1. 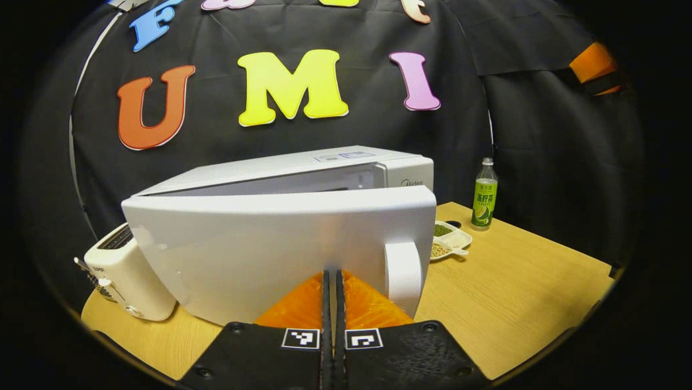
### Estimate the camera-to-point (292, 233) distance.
roughly 12.7 cm

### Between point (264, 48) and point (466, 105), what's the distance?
roughly 80.6 cm

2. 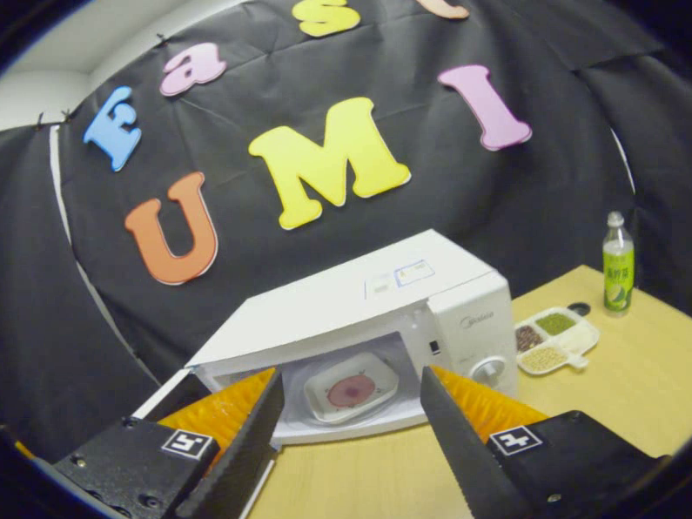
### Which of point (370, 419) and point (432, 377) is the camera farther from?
point (370, 419)

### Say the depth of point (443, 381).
roughly 11.9 cm

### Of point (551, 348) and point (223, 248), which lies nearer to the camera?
point (551, 348)

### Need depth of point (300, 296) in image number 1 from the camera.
roughly 10.8 cm

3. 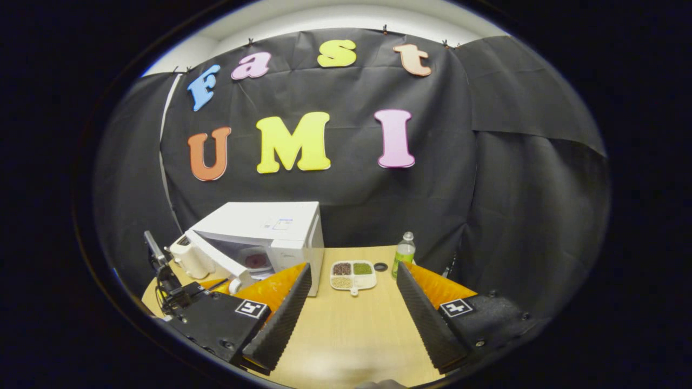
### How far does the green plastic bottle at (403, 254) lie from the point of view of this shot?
roughly 48.6 cm

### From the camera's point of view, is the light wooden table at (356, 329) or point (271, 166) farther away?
point (271, 166)

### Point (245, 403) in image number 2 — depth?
roughly 10.2 cm

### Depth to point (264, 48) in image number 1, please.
roughly 46.7 cm

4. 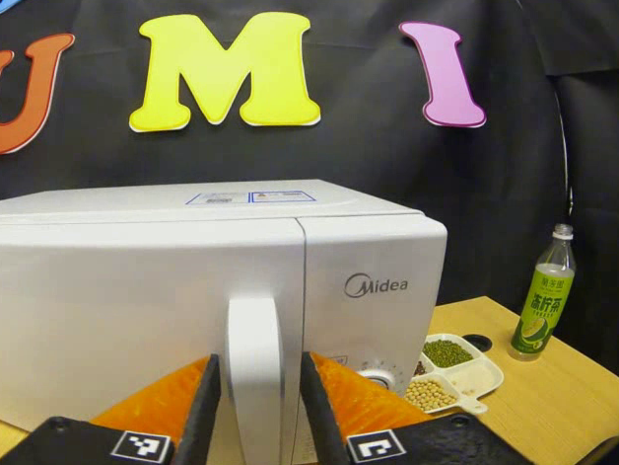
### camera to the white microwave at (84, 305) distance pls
roughly 11.2 cm

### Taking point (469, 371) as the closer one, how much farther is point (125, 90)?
roughly 12.4 cm

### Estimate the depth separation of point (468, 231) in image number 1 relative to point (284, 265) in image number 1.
roughly 32.7 cm

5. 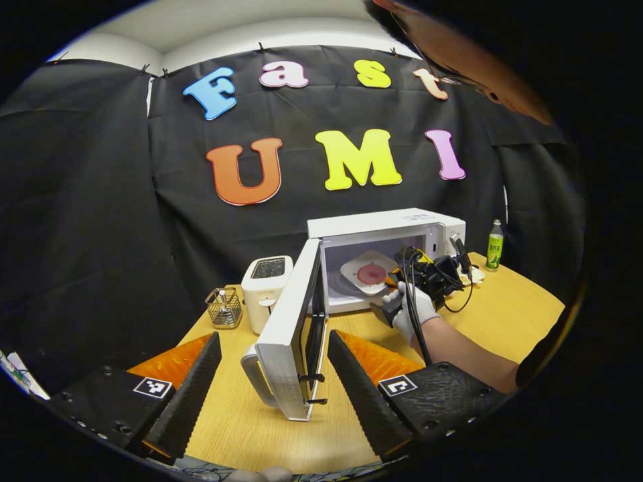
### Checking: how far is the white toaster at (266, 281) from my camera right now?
roughly 42.7 cm

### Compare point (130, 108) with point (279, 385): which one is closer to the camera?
point (279, 385)

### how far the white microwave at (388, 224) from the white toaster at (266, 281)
roughly 30.9 cm

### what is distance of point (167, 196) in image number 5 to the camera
roughly 67.4 cm

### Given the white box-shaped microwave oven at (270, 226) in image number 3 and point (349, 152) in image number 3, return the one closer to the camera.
the white box-shaped microwave oven at (270, 226) in image number 3

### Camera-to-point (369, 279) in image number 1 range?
roughly 14.4 cm

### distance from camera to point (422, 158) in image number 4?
roughly 57.2 cm

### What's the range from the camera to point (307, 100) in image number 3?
roughly 64.8 cm

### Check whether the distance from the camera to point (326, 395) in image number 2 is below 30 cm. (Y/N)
N

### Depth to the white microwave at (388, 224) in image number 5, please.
roughly 48.3 cm

